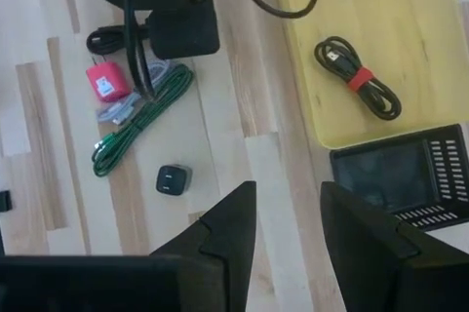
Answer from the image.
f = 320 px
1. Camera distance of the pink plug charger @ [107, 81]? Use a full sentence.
The camera depth at the pink plug charger @ [107, 81] is 36.5 cm.
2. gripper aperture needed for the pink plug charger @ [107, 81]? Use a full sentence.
From the image, the width of the pink plug charger @ [107, 81] is estimated at 3.6 cm.
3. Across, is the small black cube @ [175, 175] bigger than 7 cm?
no
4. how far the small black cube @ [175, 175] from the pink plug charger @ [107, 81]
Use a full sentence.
The estimated distance from the pink plug charger @ [107, 81] to the small black cube @ [175, 175] is 13.4 cm.
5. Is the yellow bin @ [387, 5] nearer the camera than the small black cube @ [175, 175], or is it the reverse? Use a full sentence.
Between the yellow bin @ [387, 5] and the small black cube @ [175, 175], the lens is nearest to the small black cube.
